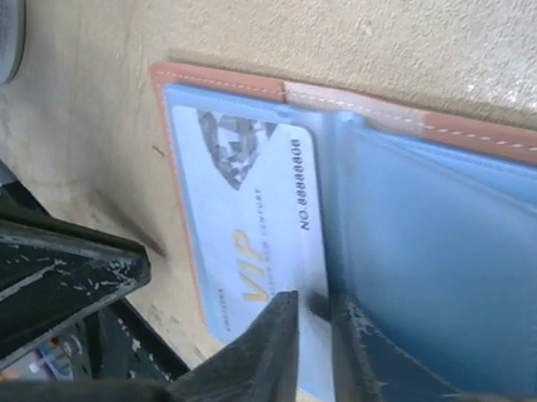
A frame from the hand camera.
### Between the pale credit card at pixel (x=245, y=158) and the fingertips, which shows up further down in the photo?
The fingertips

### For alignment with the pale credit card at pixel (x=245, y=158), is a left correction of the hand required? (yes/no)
Yes

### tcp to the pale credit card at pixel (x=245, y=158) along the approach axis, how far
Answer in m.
0.03 m

